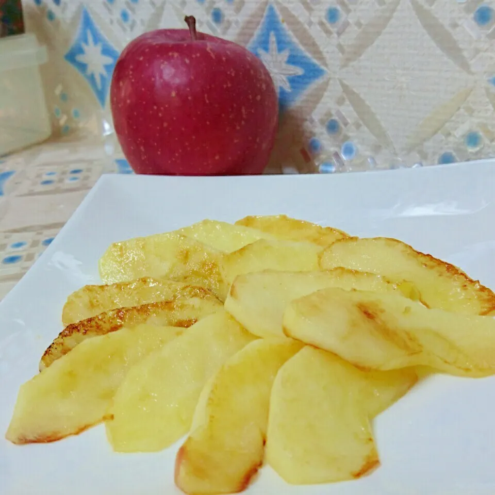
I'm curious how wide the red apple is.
Around 8 cm.
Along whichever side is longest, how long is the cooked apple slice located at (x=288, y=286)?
Around 7 cm.
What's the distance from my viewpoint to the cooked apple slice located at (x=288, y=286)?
Around 29 cm.
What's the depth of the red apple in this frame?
Around 39 cm.
